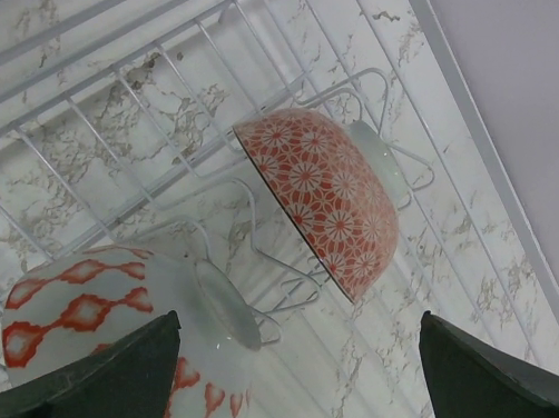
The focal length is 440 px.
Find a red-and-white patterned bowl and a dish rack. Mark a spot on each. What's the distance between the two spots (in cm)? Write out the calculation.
Red-and-white patterned bowl: pixel (316, 171), depth ≈ 18.8 cm
Dish rack: pixel (103, 143), depth ≈ 25.2 cm
Gap in the image plane ≈ 12.6 cm
Depth gap = 25.2 − 18.8 = 6.4 cm
Straight-line distance = √(gap in the image plane² + depth gap²) = √(12.6² + 6.4²) = 14.1 cm
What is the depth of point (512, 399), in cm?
8.3
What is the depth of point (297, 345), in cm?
32.6
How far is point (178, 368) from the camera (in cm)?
15.2
